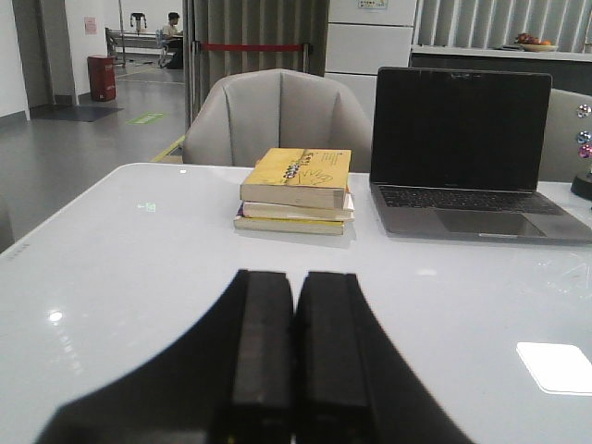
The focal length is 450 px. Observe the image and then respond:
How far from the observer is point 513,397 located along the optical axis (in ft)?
1.178

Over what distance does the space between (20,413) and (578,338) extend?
0.475 m

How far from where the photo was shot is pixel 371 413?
70 millimetres

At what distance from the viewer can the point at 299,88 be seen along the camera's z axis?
45.98 inches

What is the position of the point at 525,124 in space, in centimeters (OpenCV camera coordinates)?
(40.1, -13.5, 80.0)

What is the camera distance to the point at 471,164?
0.814 metres

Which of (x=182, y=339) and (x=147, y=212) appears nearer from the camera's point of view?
(x=182, y=339)

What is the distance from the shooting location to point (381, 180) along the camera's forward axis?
2.695 ft

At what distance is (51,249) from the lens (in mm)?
557

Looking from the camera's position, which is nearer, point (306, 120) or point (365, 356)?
point (365, 356)

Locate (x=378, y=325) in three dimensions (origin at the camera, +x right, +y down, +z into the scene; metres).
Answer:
(0.017, 0.026, 0.094)

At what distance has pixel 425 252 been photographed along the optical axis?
1.945 feet

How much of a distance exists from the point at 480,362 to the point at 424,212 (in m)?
0.328

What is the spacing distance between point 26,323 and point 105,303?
0.225ft

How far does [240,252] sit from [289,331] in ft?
1.597

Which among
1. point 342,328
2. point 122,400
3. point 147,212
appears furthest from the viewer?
point 147,212

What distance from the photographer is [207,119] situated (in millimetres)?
1091

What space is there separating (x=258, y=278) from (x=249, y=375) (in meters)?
0.034

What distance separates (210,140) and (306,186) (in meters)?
0.527

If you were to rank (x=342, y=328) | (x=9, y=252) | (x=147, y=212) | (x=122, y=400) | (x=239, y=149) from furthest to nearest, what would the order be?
1. (x=239, y=149)
2. (x=147, y=212)
3. (x=9, y=252)
4. (x=342, y=328)
5. (x=122, y=400)

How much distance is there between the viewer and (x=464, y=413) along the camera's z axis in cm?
34.2

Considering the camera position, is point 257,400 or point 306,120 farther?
point 306,120

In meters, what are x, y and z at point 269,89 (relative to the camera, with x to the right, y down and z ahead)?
(-0.070, -0.289, 1.166)
